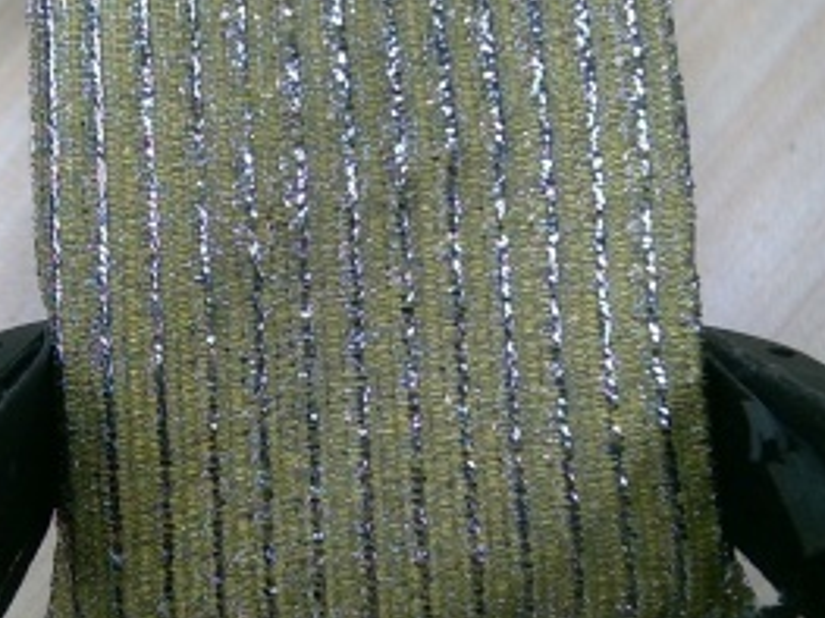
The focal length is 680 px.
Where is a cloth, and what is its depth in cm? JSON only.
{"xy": [362, 127], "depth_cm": 8.3}
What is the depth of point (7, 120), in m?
0.125
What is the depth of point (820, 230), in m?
0.115
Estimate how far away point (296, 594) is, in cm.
8.0
